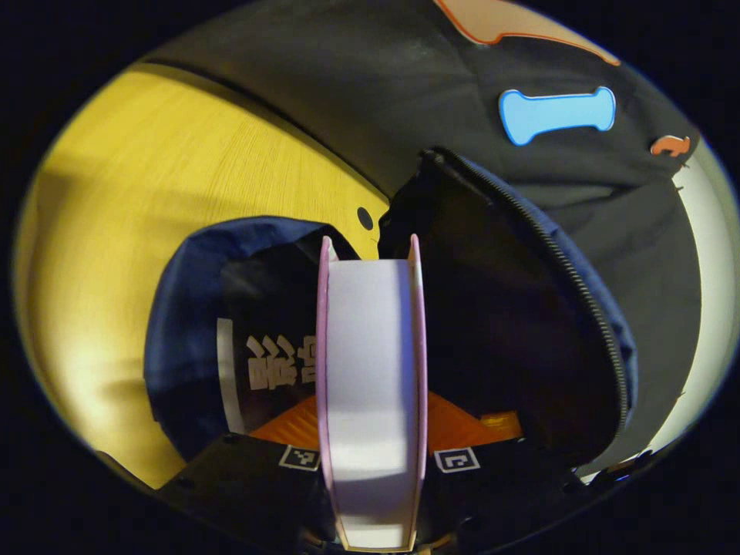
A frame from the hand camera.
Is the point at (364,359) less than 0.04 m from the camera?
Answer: No
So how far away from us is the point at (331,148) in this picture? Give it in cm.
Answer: Its depth is about 38.2 cm.
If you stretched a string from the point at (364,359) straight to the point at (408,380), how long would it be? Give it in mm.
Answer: That's roughly 18 mm.
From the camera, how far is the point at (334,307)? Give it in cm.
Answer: The point at (334,307) sits about 8.7 cm away.
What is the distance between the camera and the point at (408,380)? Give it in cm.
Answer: The camera is 7.7 cm from the point at (408,380).
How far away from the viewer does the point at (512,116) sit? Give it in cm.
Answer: The point at (512,116) sits about 23.3 cm away.
